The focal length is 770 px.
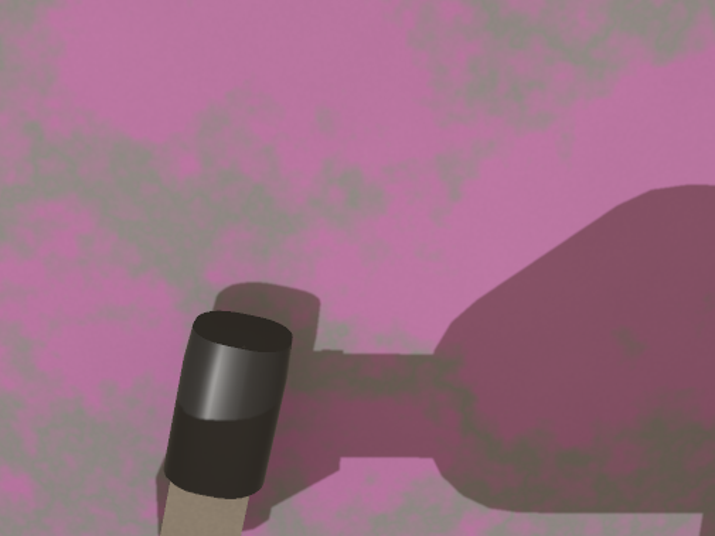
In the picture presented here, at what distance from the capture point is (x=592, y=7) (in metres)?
0.117

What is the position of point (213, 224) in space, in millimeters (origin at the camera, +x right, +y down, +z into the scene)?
(-24, -7, 126)

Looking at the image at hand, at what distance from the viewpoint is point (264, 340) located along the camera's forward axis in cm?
12.1

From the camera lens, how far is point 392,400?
135 mm

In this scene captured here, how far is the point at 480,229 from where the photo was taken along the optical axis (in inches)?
4.99

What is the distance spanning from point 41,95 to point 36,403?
53 mm

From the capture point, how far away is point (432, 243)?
0.418 feet

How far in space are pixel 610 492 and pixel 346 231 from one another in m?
0.069

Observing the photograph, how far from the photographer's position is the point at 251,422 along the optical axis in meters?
0.119

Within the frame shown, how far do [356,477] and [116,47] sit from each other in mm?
83

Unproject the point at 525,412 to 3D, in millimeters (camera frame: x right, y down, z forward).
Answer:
(30, 25, 136)

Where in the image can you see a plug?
[220, 440]

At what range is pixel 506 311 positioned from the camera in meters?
0.131

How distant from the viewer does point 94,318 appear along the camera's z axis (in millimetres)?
130
